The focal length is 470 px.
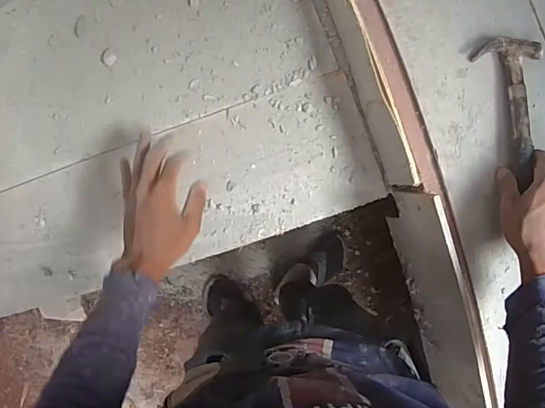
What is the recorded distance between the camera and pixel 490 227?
0.571m

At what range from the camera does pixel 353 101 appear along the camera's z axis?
0.665 m

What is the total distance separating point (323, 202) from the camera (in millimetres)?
670

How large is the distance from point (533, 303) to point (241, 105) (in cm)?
46.7

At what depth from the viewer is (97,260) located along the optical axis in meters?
0.675

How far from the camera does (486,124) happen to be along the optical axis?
563mm

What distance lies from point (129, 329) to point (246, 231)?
0.254 metres

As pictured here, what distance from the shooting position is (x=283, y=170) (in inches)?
26.30

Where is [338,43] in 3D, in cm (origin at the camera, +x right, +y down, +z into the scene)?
(10.0, -23.5, 66.1)

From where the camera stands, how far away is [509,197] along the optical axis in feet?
1.689

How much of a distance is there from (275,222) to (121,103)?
287 millimetres

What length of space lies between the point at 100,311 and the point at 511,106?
1.824 ft

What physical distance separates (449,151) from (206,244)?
358 millimetres

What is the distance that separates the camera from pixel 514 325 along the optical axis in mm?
467

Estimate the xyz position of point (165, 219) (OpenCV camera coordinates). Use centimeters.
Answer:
(-11.9, 1.9, 51.6)

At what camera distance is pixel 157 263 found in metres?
0.502

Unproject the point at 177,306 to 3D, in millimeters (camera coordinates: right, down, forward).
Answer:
(-296, 330, 1442)
